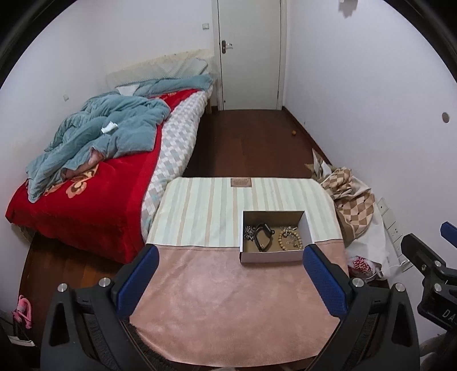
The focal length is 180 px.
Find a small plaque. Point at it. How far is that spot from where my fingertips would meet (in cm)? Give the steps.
Where the fingertips would meet: pixel (229, 239), depth ≈ 13.1 cm
Small plaque: pixel (235, 182), depth ≈ 63.9 cm
Ahead = object depth - fingertip depth = 63.9 - 13.1 = 50.8 cm
Right of the fingertips ≈ 2.1 cm
Down from the fingertips ≈ -7.8 cm
Straight-line distance = √(ahead² + right² + down²) = √(50.8² + 2.1² + (-7.8)²) = 51.4 cm
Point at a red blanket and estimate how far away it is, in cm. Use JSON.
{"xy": [92, 211], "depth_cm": 49.9}
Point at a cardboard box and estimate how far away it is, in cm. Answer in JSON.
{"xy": [250, 254], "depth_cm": 38.7}
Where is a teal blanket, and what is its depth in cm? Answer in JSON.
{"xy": [137, 115], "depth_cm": 85.0}
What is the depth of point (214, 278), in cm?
40.3
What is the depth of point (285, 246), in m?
0.458
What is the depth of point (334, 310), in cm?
6.2
